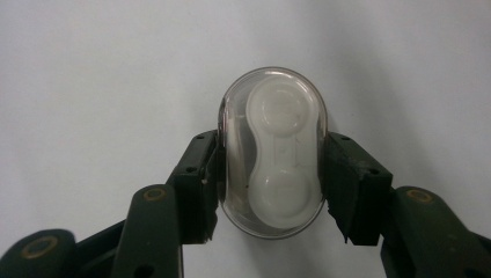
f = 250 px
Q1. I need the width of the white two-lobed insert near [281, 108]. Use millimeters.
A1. 20 mm

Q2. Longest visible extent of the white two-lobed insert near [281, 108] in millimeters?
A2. 49 mm

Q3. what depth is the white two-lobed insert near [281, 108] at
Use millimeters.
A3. 81 mm

